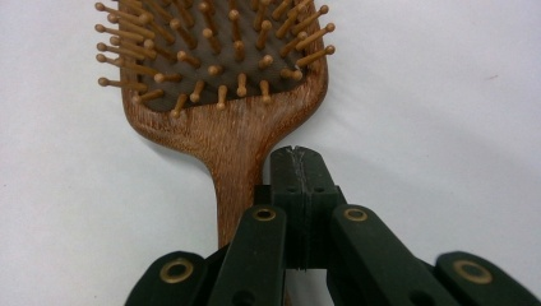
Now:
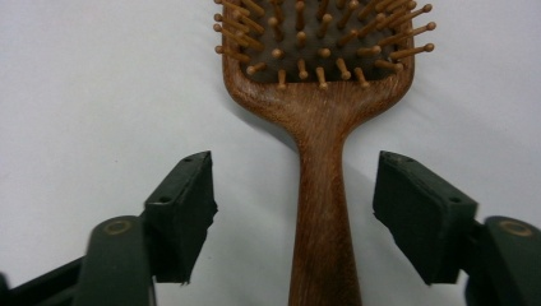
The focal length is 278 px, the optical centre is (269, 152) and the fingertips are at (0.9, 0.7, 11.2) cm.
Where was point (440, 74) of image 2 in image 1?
[359, 78]
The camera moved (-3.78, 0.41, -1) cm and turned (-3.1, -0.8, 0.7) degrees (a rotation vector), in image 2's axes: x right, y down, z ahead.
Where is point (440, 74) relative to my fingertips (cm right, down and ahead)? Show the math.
Match in image 1: (359, 78)
Lens distortion: small
Corrected for the turn = (359, 78) rotated by (3.1, 0.8, -0.7) degrees = (364, 60)
Parallax in x = 364 - 440 = -76 px
Pixels from centre = 364 - 269 = 95 px
Depth = (focal length * move right - pixels from centre * move ahead) / parallax = (278 * (-3.78) - 95 * (-1)) / (-76) = (-1050.84 - (-95)) / (-76) = -955.84 / (-76) = 12.6 cm
Right of the camera = (x - centre x) * depth / focal length = (440 - 269) * 12.6 / 278 = 7.8 cm
Down from the camera = (y - centre y) * depth / focal length = (74 - 152) * 12.6 / 278 = -3.5 cm
From the fingertips = (right, down, depth) - fingertips = (7.8, -3.5, 12.6) - (0.9, 0.7, 11.2) = (6.9, -4.2, 1.4) cm
Between the fingers? no
